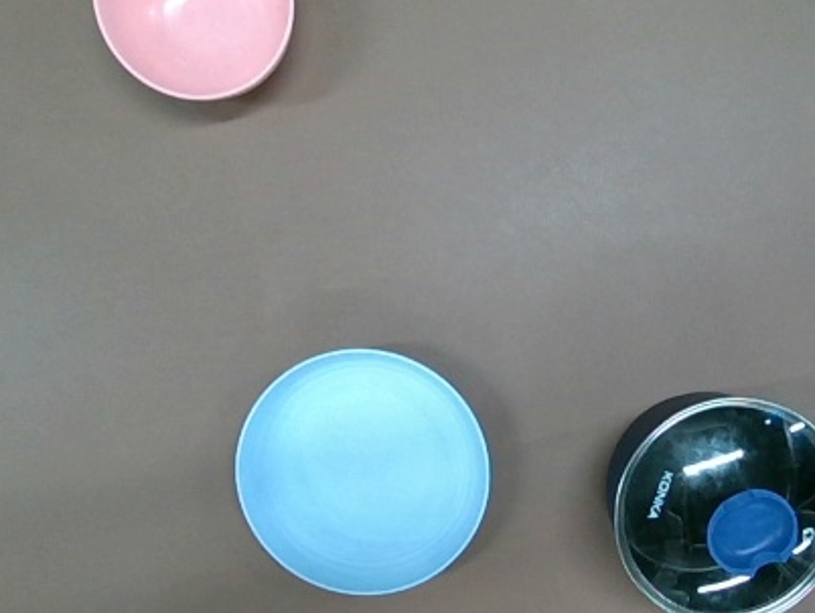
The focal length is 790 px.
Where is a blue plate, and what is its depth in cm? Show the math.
Location: (359, 453)
Endpoints: (236, 471), (489, 471)
Size in pixels = 489 − 236 = 253 px
True size ≈ 19.9 cm
Depth = focal length × true size / size in pixels = 790 × 19.9 / 253 = 62.1 cm
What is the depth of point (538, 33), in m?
0.600
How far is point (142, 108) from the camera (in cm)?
59.8
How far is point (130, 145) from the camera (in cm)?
60.2
